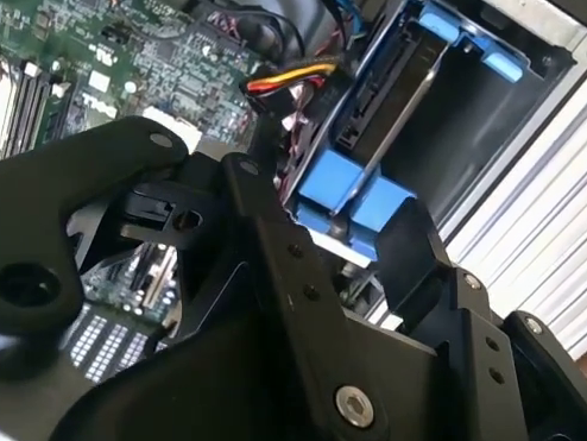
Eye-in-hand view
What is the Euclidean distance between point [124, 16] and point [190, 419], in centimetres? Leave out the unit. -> 32.0
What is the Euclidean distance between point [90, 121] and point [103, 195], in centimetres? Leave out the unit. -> 30.6
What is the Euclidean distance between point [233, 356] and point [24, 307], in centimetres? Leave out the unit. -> 3.0
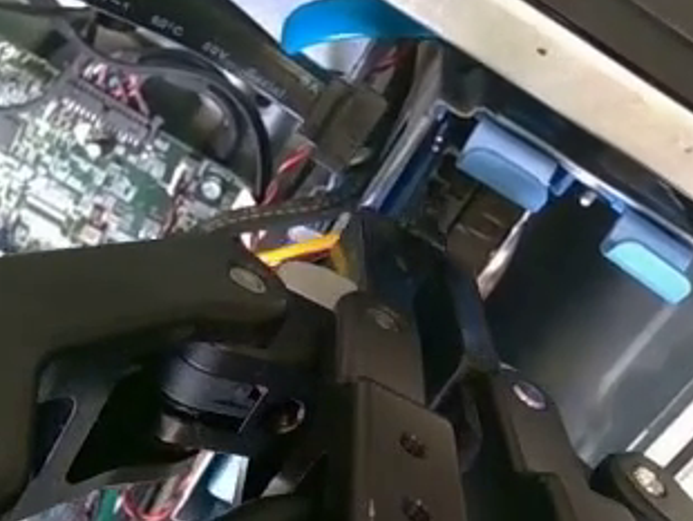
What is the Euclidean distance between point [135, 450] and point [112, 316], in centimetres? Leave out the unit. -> 2.2
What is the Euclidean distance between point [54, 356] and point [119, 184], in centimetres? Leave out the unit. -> 23.5
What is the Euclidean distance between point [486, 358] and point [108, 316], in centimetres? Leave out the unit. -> 5.8
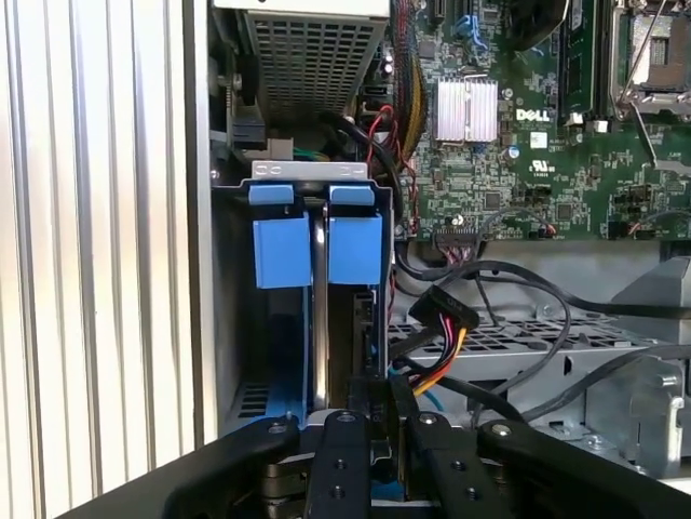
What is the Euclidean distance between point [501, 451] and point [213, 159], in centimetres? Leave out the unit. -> 13.1
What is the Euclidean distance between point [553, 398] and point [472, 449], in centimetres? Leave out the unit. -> 17.4
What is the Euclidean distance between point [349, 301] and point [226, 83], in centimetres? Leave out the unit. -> 10.1
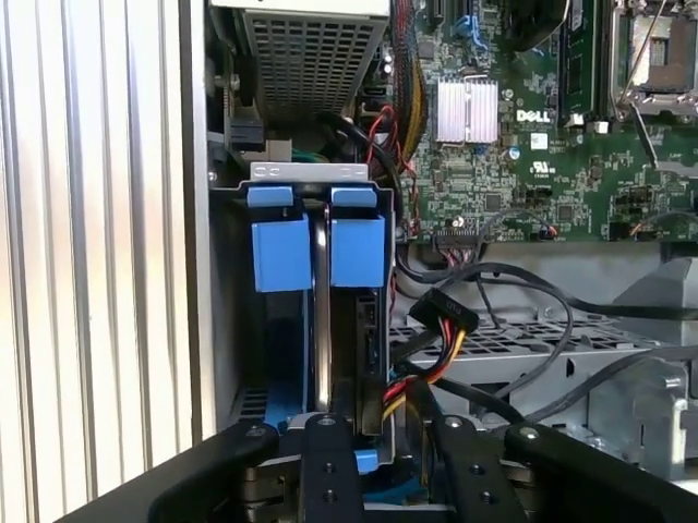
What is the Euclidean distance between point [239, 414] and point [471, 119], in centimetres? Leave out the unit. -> 24.2
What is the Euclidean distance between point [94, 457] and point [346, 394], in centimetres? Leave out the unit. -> 24.9
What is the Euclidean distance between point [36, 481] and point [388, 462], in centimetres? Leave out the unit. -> 28.9
